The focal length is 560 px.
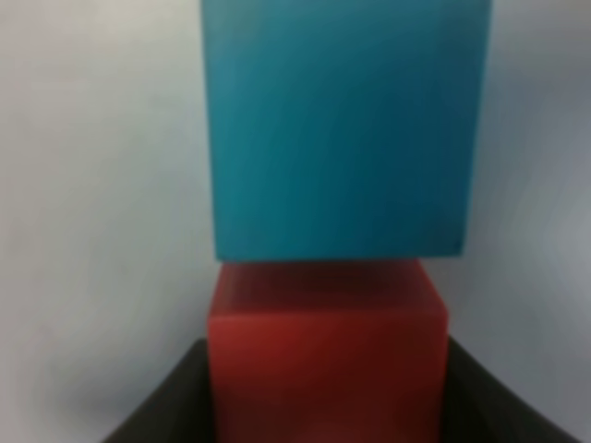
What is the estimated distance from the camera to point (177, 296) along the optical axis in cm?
13.7

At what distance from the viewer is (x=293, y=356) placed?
0.309 ft

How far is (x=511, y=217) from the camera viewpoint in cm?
13.7

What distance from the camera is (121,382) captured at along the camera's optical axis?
3.87 inches

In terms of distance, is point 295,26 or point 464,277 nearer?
point 295,26

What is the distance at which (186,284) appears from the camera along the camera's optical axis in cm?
13.6

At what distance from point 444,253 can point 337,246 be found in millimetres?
18

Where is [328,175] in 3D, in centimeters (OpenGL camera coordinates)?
(0.5, 0.7, -8.7)

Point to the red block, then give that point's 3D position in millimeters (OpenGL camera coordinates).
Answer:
(328,351), at (5, -22, -94)

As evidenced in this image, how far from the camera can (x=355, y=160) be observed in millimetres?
87

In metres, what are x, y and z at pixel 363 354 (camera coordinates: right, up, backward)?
(0.011, -0.022, -0.095)

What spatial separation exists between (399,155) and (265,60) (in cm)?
2.5

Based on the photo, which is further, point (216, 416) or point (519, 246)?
point (519, 246)

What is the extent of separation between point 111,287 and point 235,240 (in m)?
0.058

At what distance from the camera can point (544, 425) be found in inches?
3.70

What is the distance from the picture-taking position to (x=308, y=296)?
0.315 ft

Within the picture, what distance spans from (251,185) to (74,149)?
0.061m

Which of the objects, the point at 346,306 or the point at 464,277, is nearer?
the point at 346,306
